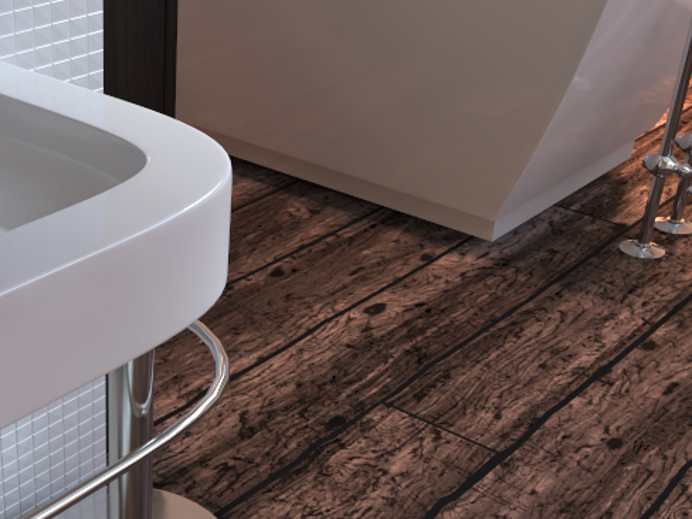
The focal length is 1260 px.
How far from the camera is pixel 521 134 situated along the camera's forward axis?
7.43 feet

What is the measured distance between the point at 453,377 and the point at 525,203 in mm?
595

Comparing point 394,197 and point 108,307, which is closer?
point 108,307

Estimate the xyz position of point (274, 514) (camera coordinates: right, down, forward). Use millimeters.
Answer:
(-97, 344, 1701)

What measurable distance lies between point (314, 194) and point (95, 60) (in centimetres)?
160

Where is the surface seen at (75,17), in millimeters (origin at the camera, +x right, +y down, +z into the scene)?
(-230, -207, 1055)

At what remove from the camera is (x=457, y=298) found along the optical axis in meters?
2.30

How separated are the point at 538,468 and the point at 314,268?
2.21 feet

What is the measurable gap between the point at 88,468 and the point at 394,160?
1271 mm

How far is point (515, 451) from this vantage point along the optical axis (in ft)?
6.18

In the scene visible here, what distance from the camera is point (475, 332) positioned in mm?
2195

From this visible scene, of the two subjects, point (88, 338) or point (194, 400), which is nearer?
point (88, 338)

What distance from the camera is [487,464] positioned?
185cm

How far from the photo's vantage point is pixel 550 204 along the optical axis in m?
2.65

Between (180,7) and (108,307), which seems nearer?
(108,307)

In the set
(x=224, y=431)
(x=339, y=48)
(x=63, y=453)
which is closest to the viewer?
(x=63, y=453)

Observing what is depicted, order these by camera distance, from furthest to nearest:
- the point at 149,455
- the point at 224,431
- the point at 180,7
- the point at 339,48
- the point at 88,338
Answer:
the point at 180,7, the point at 339,48, the point at 224,431, the point at 149,455, the point at 88,338

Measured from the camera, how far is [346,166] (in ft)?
8.34

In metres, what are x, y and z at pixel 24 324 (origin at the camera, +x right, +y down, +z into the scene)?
(-0.16, 0.03, 0.63)

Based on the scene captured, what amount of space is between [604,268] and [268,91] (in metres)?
0.75

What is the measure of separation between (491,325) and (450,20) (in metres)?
0.54

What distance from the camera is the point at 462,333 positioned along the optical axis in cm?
219

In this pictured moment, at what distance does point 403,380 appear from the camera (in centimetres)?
203
